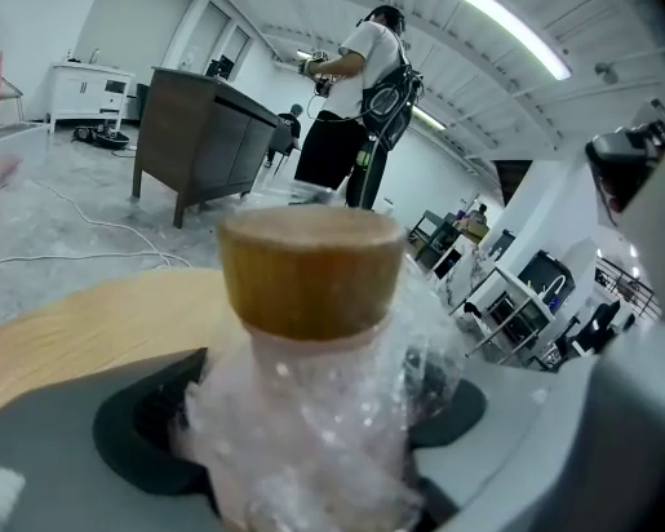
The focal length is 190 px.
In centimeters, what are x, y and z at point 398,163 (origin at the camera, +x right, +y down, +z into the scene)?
(188.6, -280.5, 498.6)

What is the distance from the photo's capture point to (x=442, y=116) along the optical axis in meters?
3.345

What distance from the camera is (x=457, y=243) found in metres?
2.602

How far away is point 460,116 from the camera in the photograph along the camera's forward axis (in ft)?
10.232

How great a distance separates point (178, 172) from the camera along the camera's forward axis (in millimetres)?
709

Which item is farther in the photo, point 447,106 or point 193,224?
point 447,106

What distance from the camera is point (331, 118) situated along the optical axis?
79.0 cm

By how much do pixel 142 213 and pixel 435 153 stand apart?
6296 millimetres

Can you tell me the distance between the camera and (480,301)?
218.9 centimetres

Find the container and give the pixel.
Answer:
[309,435]

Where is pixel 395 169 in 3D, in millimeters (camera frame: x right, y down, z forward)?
(1819, -2648, 5074)

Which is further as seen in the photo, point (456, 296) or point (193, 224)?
point (456, 296)

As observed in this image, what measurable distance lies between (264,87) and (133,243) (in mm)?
5994

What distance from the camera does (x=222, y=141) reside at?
2.642 ft

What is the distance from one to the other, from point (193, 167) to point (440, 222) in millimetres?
3653

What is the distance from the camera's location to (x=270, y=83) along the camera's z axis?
394.3cm

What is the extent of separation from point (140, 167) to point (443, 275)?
3223 millimetres

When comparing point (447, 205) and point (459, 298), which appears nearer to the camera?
point (459, 298)
